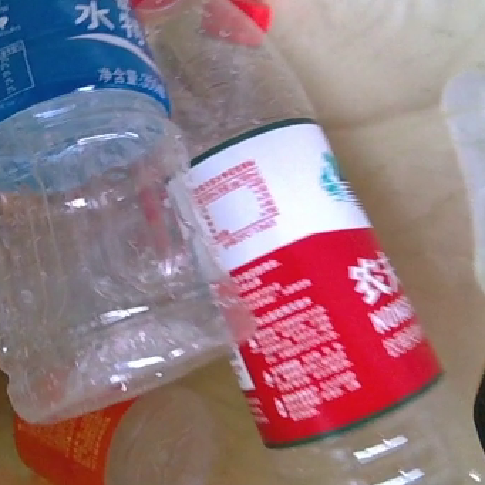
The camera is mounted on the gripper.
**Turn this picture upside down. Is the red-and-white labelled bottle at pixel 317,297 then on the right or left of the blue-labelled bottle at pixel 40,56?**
left

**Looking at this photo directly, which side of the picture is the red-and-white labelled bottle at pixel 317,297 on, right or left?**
right

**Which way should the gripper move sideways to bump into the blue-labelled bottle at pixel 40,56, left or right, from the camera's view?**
left

